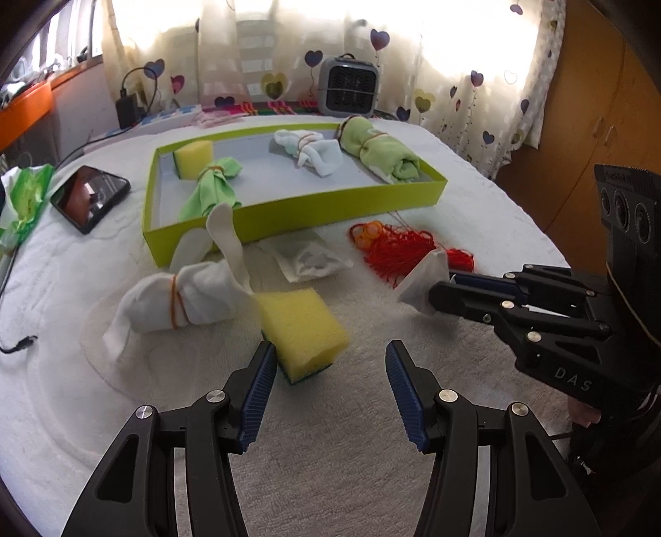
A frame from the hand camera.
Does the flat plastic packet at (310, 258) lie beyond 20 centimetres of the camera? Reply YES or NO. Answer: NO
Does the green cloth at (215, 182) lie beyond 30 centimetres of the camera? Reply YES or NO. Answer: NO
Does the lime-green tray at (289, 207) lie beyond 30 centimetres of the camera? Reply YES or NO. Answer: NO
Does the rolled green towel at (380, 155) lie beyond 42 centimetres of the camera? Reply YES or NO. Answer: NO
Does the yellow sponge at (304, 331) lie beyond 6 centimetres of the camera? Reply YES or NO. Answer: YES
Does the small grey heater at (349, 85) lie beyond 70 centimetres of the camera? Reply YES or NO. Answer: NO
